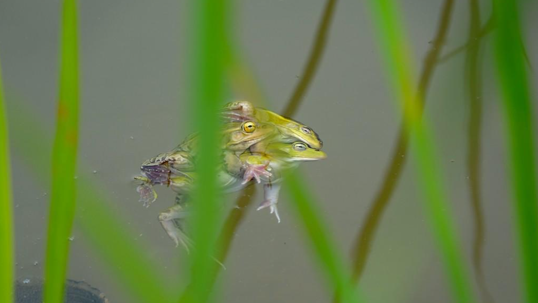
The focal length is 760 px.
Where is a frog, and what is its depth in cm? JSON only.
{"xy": [236, 183], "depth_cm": 31.0}
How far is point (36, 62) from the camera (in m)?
0.339
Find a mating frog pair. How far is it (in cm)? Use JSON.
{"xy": [240, 161], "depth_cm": 30.6}
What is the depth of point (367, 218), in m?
0.313
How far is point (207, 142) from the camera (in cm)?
14.5
